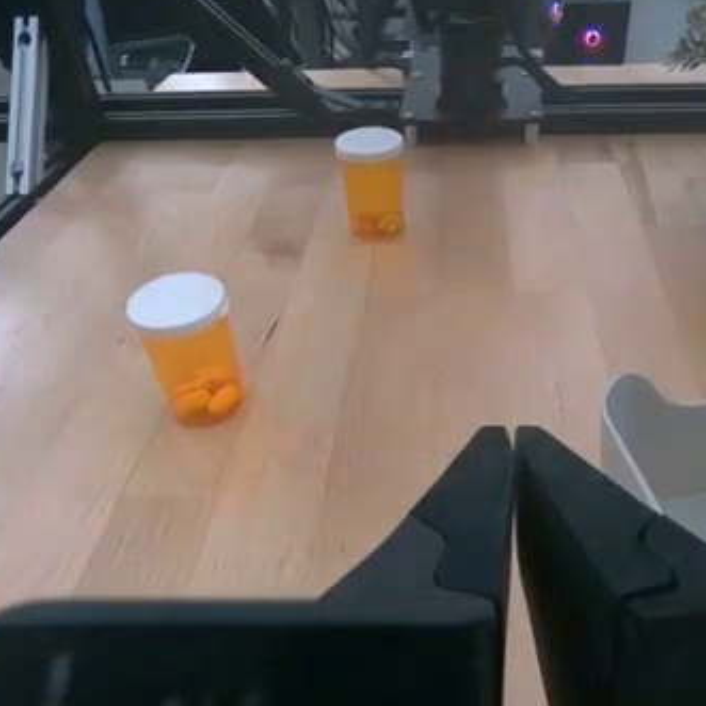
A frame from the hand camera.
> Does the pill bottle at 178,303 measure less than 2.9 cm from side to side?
No
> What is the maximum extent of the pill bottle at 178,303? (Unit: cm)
7.6
